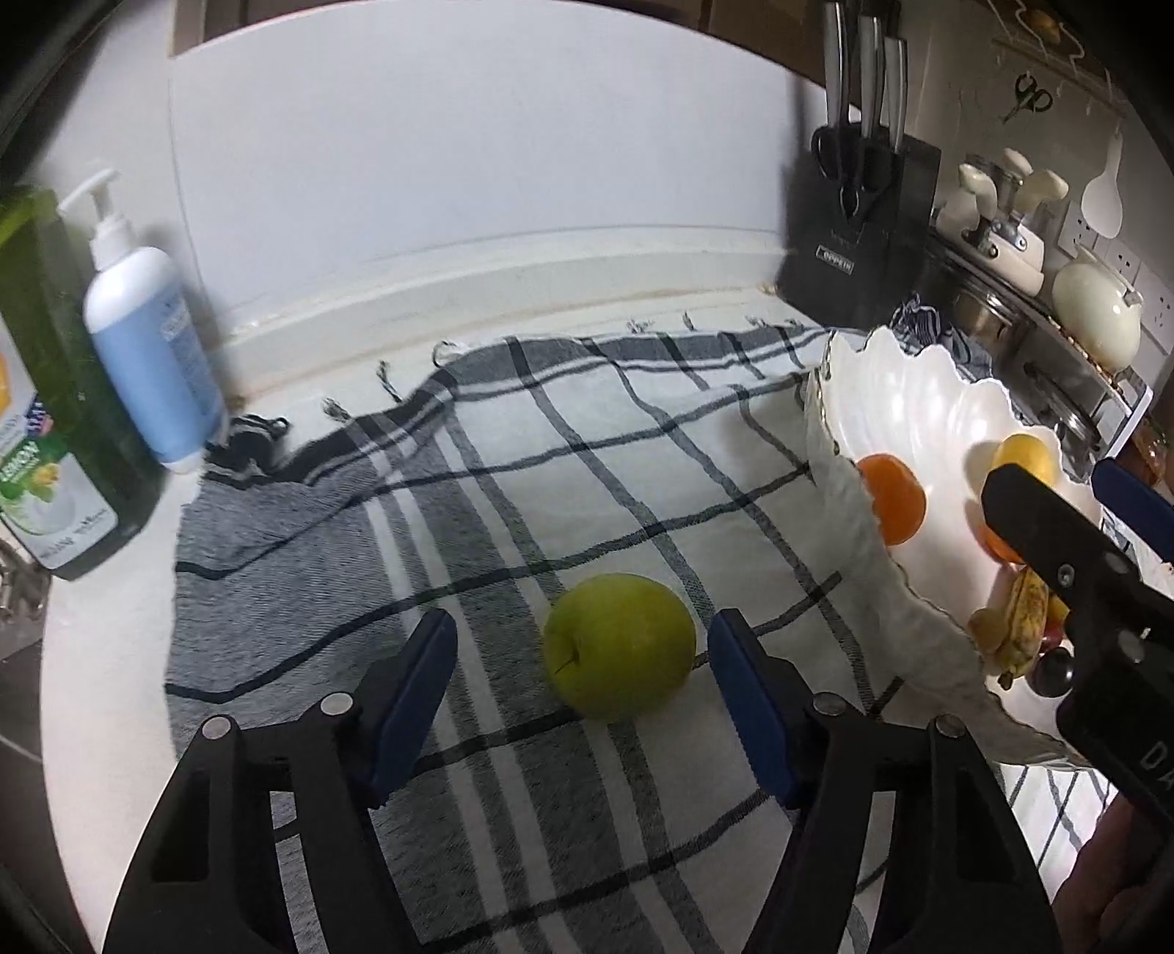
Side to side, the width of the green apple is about 4.7cm.
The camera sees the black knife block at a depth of 33.5cm.
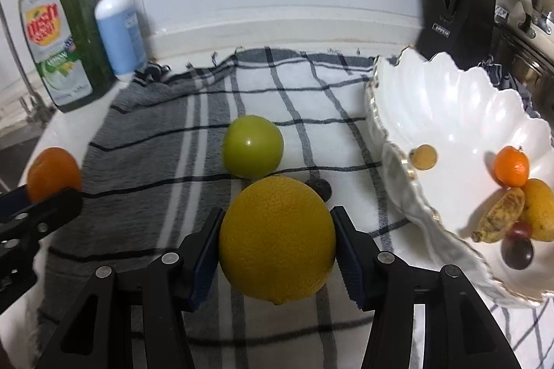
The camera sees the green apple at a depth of 16.3cm.
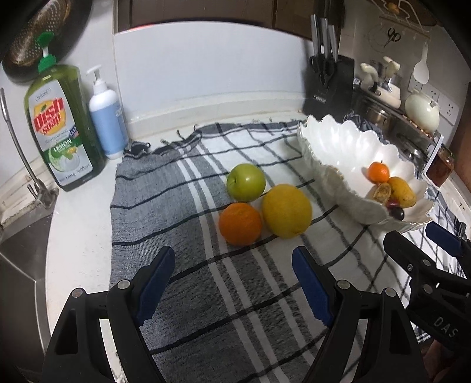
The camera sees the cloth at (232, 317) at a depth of 14.1cm.
